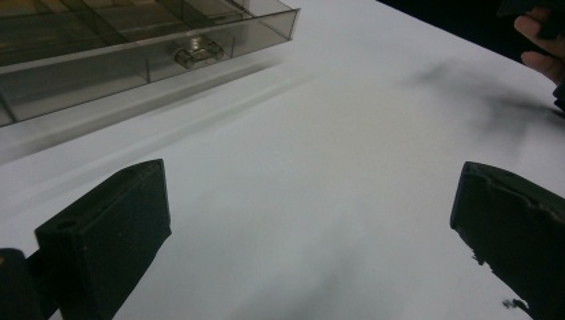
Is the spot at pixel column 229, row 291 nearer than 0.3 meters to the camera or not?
yes
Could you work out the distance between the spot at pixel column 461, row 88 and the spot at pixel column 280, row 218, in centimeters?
About 31.7 centimeters, straight-line.
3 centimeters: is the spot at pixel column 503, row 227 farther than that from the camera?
yes
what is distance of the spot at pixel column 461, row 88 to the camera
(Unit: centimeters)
The depth is 36.1 centimeters.
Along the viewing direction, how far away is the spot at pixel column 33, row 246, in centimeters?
It's 13.9 centimeters away.
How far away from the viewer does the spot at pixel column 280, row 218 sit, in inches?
The depth is 7.0 inches.
